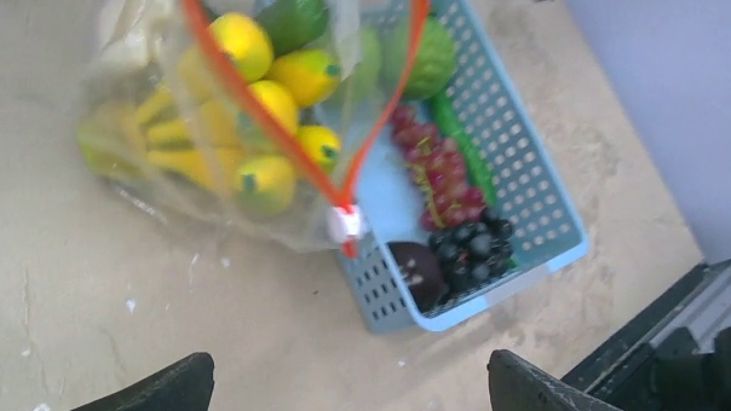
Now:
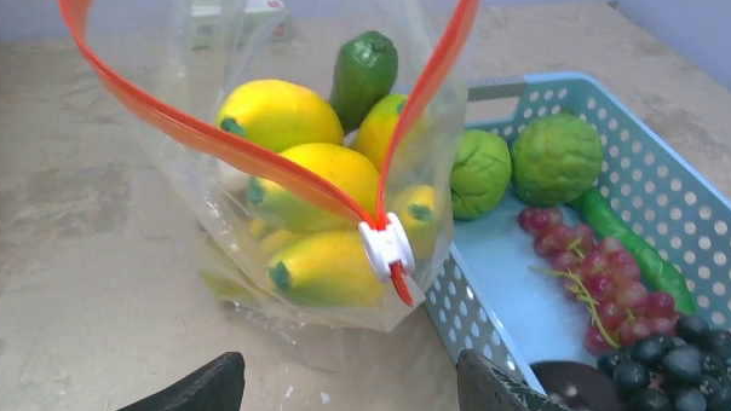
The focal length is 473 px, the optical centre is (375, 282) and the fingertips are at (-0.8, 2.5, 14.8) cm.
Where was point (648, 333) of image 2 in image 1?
[463, 218]
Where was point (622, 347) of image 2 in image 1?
[445, 228]
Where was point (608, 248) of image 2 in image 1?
[446, 148]
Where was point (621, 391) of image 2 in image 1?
[440, 261]
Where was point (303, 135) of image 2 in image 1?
[261, 73]
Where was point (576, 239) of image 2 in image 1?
[424, 138]
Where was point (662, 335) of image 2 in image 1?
[472, 221]
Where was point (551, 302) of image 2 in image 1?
[398, 186]
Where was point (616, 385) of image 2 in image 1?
[438, 257]
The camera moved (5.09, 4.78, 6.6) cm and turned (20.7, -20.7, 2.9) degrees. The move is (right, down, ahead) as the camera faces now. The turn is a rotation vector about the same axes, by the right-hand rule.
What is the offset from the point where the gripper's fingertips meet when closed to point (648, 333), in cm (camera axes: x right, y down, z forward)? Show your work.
Match in image 1: (463, 218)
Lens distortion: small
With the camera's turn undone = (463, 218) rotated by (-20.7, 20.7, -2.9) degrees = (668, 386)
Parallax in y = 386 − 333 = 53 px
Pixels from centre = 386 − 282 = 104 px
Depth = (focal length × move down − pixels from centre × move ahead) / parallax = (473 × 4.78 − 104 × 6.6) / 53 = (2260.94 − 686.4) / 53 = 1574.54 / 53 = 29.7 cm
Right of the camera ≈ 17.4 cm
Down from the camera ≈ 3.2 cm
From the fingertips = (right, down, depth) − fingertips = (17.4, 3.2, 29.7) − (-0.8, 2.5, 14.8) = (18.2, 0.7, 14.9) cm
Between the fingers? no
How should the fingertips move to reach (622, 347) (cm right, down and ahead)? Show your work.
Match in image 1: (445, 228)
Lens distortion: small
With the camera's turn undone = (445, 228) rotated by (-20.7, 20.7, -2.9) degrees = (646, 399)
Parallax in y = 399 − 347 = 52 px
Pixels from centre = 399 − 282 = 117 px
Depth = (focal length × move down − pixels from centre × move ahead) / parallax = (473 × 4.78 − 117 × 6.6) / 52 = (2260.94 − 772.2) / 52 = 1488.74 / 52 = 28.6 cm
Right of the camera ≈ 15.1 cm
Down from the camera ≈ 4.0 cm
From the fingertips = (right, down, depth) − fingertips = (15.1, 4.0, 28.6) − (-0.8, 2.5, 14.8) = (15.9, 1.5, 13.8) cm
Between the fingers? no
